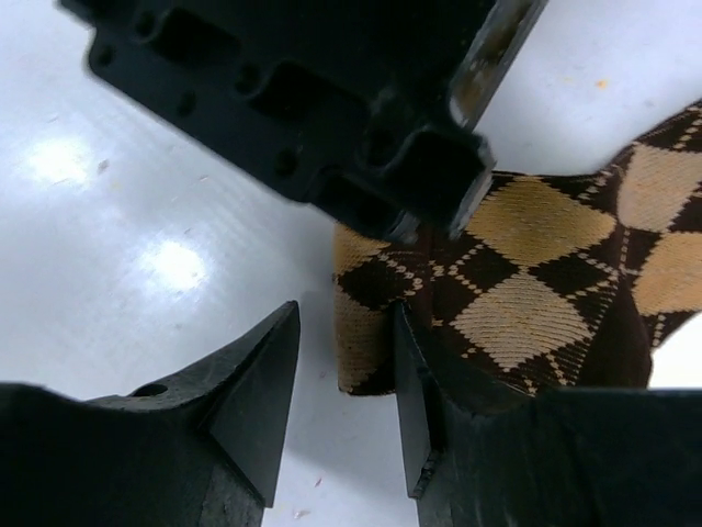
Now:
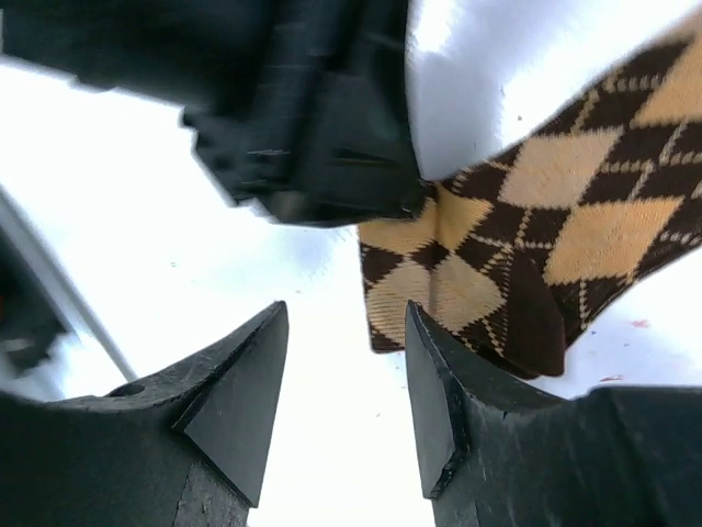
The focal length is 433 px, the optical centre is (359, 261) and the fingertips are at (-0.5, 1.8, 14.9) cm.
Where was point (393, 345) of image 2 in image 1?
[367, 387]
